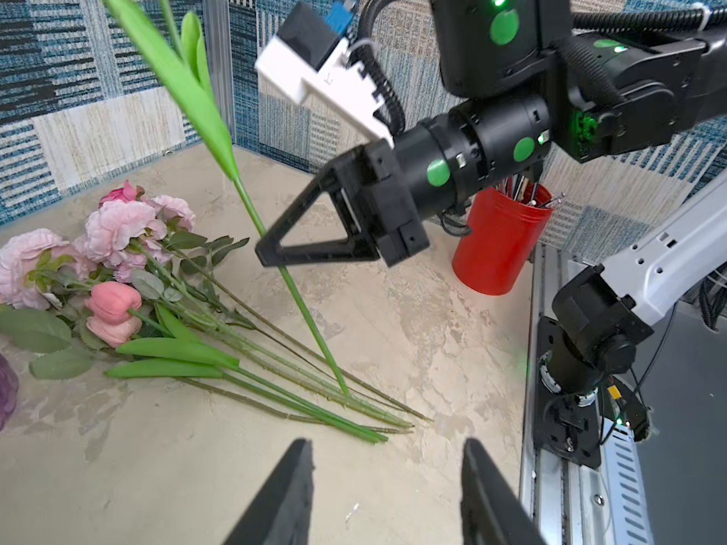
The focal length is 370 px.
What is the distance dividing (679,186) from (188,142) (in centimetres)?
93.8

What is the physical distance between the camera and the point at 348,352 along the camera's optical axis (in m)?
0.47

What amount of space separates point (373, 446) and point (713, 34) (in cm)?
40.6

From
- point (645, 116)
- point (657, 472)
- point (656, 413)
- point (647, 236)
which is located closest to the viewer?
point (645, 116)

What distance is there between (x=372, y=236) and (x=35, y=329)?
0.38 m

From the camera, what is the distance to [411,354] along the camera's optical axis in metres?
0.48

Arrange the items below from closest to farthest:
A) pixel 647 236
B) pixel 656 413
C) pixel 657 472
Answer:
pixel 647 236 < pixel 657 472 < pixel 656 413

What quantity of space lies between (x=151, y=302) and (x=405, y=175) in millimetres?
353

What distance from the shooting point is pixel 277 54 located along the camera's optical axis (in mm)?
203

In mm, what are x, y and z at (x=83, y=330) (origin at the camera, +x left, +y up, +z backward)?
(292, -55, -418)

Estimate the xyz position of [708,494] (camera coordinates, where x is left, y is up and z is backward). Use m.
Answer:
(-0.377, -0.226, -0.392)

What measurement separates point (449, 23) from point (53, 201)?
690mm

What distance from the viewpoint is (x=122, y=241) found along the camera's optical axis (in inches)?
16.88

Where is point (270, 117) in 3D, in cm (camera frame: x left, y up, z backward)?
(20.5, 32.6, -82.8)

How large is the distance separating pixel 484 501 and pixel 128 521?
0.35m

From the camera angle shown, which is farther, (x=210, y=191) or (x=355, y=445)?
(x=210, y=191)

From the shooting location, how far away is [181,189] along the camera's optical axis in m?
0.68

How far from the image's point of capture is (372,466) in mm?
374

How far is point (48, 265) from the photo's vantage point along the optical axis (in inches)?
16.53

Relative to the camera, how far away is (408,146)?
225 millimetres

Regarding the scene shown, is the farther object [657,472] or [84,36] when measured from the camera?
[84,36]

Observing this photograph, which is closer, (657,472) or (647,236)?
(647,236)

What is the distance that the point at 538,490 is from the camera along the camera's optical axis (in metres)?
0.38
